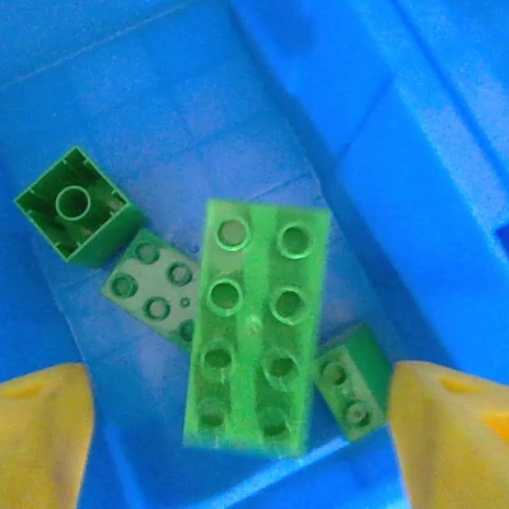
[request] Suppose a hand presses on the camera-view right side of the small green brick at (353, 376) and shoves it sideways; will the small green brick at (353, 376) go away from the gripper or toward the gripper? Format: JSON
[reply] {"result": "toward the gripper"}
[request] Setting something down next to the small green brick at (353, 376) but not between the small green brick at (353, 376) and the small green block at (76, 206), which side of the small green brick at (353, 376) should it go, right or left? Format: JSON
[reply] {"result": "right"}
[request] With sorted(objs, key=lambda o: -o.x), would the small green block at (76, 206) appear before or after a detection at the image's centre column? Format: JSON
[reply] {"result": "after"}
